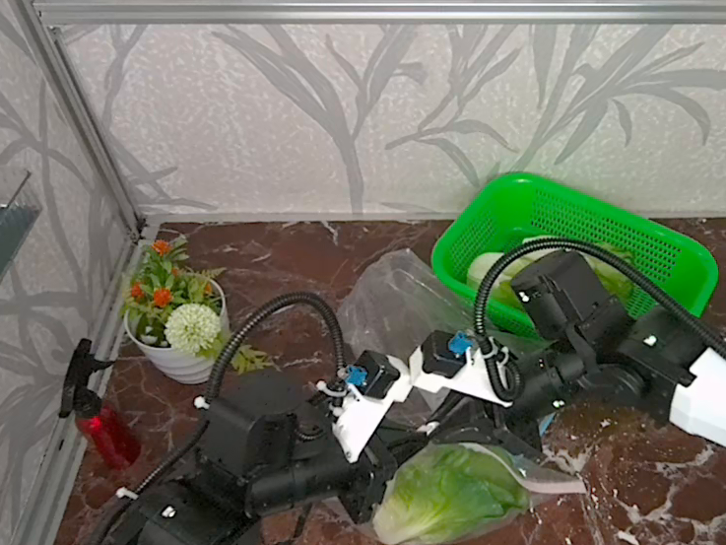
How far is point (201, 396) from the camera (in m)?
0.544
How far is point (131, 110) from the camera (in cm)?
110.1
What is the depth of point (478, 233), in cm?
114.5
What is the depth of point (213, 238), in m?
1.214
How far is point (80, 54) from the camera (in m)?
1.023
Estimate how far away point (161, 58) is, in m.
1.031
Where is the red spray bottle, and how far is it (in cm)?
(116, 444), 91.6 cm
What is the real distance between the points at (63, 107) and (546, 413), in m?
0.846
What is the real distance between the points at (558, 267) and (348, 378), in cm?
19.5
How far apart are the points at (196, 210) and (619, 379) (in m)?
0.933
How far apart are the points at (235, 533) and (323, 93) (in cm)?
72.1
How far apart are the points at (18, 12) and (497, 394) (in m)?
0.808
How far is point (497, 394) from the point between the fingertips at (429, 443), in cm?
12.7
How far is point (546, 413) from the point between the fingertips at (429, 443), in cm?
13.1
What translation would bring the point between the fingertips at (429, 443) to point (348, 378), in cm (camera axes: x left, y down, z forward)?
6.4, -7.8, -11.2
